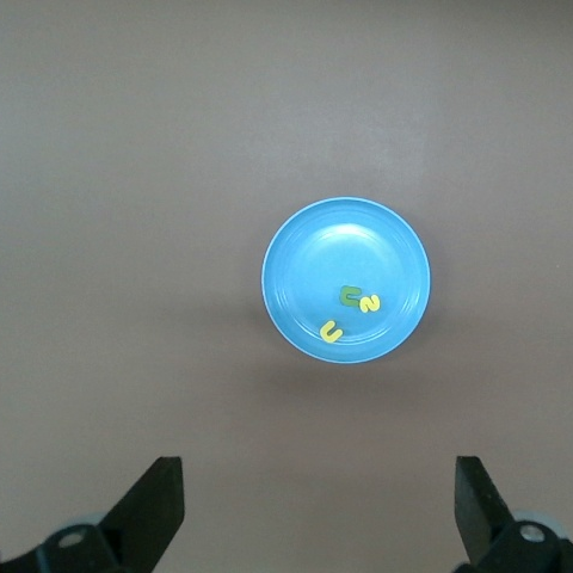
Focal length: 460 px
Give your best guess for how wide the blue plate is. Use centimetres.
19.7 cm
